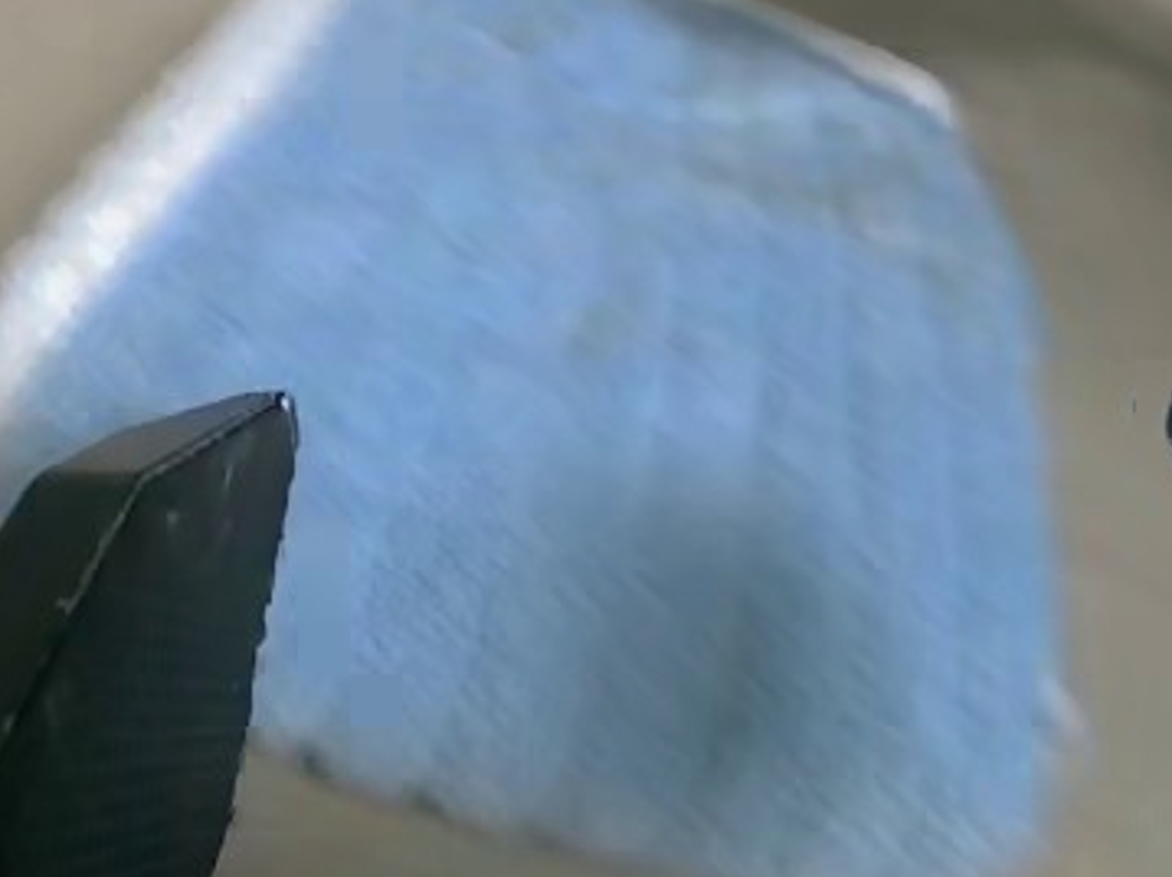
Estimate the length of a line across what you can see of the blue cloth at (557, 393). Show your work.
True span ≈ 14.8 cm
Endpoints: (91, 181), (1056, 620)
Span in the image = sqrt((1056 - 91)^2 + (620 - 181)^2) = 1060 px
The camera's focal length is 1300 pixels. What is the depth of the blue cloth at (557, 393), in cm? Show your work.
Depth = focal length * true span / span in the image = 1300 * 14.8 / 1060 = 18.2 cm
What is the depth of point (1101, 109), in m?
0.33
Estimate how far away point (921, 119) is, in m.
0.28
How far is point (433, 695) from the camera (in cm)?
13.9
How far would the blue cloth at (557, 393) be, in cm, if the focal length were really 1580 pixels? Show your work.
Depth = focal length * true span / span in the image = 1580 * 14.8 / 1060 = 22.1 cm
